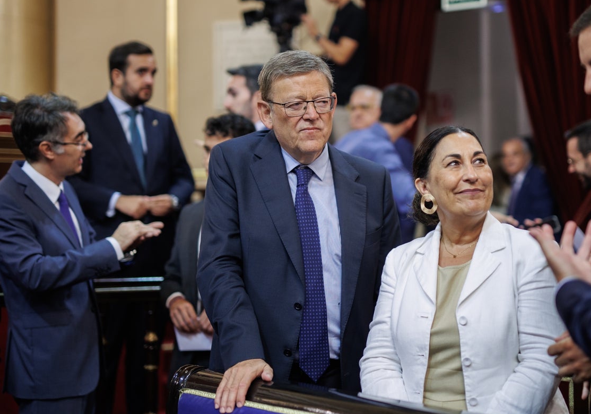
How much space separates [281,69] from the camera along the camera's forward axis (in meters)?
2.29

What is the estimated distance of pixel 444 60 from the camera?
9068mm

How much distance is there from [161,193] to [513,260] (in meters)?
2.68

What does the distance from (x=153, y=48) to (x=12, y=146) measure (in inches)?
147

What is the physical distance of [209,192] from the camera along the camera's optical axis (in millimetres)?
2342

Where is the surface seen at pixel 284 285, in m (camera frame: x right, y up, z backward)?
(-0.03, -0.23, -2.23)

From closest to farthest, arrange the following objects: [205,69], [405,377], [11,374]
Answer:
[405,377], [11,374], [205,69]

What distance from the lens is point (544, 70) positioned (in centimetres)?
580

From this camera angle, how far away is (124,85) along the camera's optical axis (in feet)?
14.4

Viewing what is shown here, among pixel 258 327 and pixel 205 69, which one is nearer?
pixel 258 327

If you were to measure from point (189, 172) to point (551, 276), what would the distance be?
289 centimetres

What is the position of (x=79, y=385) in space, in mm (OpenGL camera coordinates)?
(-809, -666, -2814)

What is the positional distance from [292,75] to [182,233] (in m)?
1.18

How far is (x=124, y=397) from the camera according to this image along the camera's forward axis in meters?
4.22

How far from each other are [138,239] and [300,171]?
2.90ft

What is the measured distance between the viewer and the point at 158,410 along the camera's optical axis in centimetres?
411

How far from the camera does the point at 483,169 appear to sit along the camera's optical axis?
7.19 feet

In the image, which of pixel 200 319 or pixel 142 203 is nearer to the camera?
pixel 200 319

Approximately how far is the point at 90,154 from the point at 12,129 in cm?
125

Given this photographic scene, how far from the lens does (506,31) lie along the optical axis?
31.5 feet

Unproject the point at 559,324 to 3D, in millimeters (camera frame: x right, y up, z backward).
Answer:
(691, -306, -1957)

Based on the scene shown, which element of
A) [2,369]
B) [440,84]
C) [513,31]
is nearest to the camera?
[2,369]

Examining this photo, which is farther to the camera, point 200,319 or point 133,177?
point 133,177
